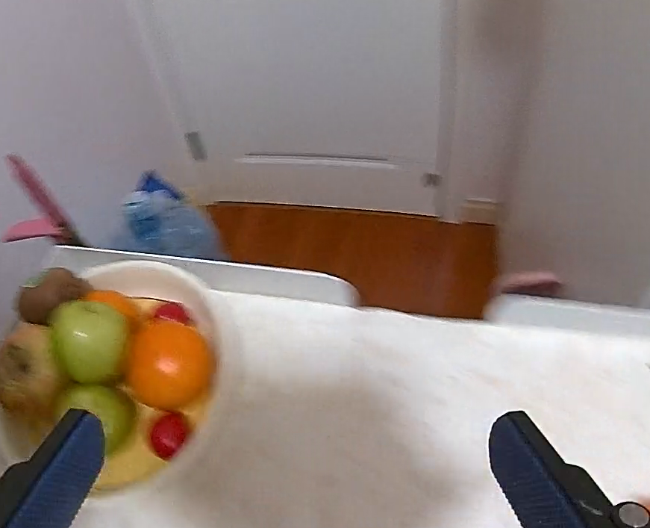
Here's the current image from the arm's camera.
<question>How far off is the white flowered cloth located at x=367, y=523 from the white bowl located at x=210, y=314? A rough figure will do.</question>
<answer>18 centimetres.</answer>
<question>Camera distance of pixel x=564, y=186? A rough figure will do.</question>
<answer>70 centimetres.</answer>
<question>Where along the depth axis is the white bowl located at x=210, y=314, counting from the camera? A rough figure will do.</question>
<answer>32 centimetres.</answer>
